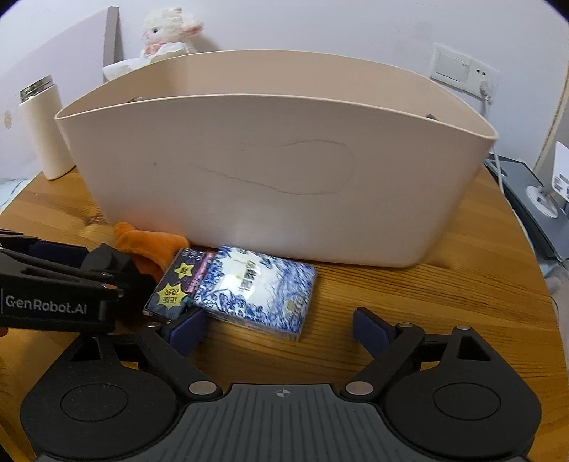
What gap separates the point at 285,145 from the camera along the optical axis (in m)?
0.112

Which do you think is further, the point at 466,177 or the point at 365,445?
the point at 466,177

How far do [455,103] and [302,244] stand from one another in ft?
0.554

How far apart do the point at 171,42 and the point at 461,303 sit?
2.112 feet

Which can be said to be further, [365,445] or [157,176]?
[157,176]

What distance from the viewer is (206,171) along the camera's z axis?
0.129m

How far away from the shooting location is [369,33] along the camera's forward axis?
1.303 ft

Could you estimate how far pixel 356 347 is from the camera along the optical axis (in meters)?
0.150

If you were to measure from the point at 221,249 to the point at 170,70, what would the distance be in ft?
0.789

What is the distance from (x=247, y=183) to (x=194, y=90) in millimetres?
228

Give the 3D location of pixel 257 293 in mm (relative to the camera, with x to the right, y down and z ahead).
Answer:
(-13, 25, 149)

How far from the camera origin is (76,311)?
0.077 metres

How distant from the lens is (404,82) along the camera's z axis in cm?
22.1

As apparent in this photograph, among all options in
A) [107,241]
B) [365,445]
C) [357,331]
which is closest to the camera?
[365,445]

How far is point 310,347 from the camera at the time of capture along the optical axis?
150 millimetres

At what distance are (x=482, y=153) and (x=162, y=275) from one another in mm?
203

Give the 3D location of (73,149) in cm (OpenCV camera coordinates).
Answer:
(-13.9, -6.7, 12.8)

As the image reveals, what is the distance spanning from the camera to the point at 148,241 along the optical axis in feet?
0.538

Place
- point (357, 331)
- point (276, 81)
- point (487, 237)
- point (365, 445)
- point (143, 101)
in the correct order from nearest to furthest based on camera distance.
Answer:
point (365, 445) → point (143, 101) → point (357, 331) → point (487, 237) → point (276, 81)

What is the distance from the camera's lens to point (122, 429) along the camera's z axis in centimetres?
3.8

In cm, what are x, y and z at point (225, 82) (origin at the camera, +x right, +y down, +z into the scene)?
(-6.6, -19.6, 26.2)

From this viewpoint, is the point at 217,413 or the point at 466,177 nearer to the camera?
the point at 217,413

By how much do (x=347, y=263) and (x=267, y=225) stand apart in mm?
64
